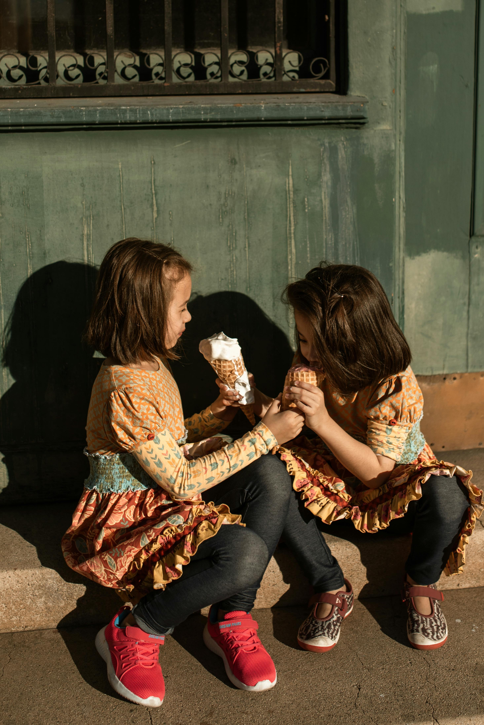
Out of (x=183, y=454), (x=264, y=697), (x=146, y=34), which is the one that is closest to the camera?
(x=264, y=697)

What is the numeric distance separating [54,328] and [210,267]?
0.76 metres

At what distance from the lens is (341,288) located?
2.13 metres

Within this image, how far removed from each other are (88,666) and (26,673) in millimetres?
205

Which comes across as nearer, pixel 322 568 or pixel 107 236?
pixel 322 568

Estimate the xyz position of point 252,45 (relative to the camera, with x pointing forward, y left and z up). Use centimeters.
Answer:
(272, -5, 148)

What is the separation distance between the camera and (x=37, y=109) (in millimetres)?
2477

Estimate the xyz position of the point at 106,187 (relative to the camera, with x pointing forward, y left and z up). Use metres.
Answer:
(2.58, 0.60, 0.78)

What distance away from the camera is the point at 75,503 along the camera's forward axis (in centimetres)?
275

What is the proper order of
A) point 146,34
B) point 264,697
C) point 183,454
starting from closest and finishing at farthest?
point 264,697, point 183,454, point 146,34

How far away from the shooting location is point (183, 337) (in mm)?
2748

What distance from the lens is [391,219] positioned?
2.73 m

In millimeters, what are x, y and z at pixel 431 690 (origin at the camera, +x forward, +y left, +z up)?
(1883, -613, -1060)

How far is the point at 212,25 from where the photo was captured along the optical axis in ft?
8.86

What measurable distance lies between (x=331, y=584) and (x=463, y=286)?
5.35ft

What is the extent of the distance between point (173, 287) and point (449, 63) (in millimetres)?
1773

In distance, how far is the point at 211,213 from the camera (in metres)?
2.65

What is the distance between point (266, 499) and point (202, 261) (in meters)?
1.16

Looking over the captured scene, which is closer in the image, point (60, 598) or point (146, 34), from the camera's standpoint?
point (60, 598)

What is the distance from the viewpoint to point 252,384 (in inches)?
94.7

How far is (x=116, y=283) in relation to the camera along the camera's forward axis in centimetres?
206

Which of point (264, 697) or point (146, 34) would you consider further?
point (146, 34)

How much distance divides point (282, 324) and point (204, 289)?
41cm
